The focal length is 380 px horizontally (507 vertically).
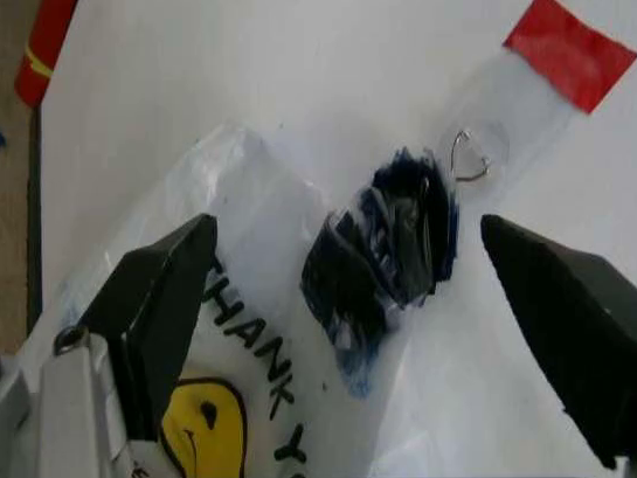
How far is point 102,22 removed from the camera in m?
0.637

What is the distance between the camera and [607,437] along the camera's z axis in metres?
0.081

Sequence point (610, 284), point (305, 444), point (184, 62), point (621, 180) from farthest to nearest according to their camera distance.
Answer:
1. point (184, 62)
2. point (305, 444)
3. point (621, 180)
4. point (610, 284)

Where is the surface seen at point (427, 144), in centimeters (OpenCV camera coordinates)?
(6.3, -4.1, 22.2)

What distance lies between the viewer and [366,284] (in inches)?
7.37

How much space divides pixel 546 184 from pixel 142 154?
17.12 inches

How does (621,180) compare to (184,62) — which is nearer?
(621,180)

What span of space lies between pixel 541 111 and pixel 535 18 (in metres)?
0.038

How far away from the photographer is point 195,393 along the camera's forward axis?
0.871 feet

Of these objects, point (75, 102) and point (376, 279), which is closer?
point (376, 279)

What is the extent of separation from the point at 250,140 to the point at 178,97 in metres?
0.193

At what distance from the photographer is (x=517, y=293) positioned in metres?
0.114

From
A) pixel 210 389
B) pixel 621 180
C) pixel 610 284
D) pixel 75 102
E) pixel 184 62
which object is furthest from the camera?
pixel 75 102

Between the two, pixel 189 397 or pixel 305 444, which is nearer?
pixel 305 444

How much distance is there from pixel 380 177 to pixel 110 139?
47.8 centimetres

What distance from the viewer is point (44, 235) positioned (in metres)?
0.669

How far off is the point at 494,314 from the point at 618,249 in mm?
54

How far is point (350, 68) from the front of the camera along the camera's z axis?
0.871 ft

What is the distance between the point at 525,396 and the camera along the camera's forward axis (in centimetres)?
17.6

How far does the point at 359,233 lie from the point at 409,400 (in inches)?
2.67

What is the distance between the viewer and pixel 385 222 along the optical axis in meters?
0.186

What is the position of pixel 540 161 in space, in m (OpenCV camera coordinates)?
(0.105, -0.027, 0.181)

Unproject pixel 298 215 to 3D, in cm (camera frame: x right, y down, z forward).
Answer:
(-1.3, -1.1, 23.2)
